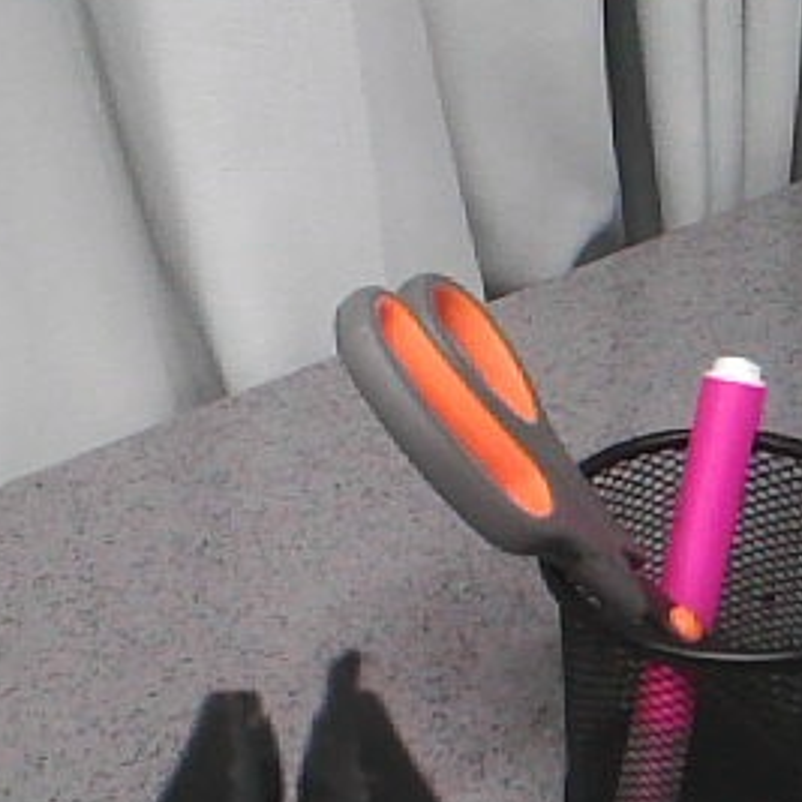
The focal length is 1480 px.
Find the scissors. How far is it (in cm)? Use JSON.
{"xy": [431, 361], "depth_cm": 33.1}
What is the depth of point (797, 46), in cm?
71.6
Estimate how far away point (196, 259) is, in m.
0.59
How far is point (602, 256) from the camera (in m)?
0.73
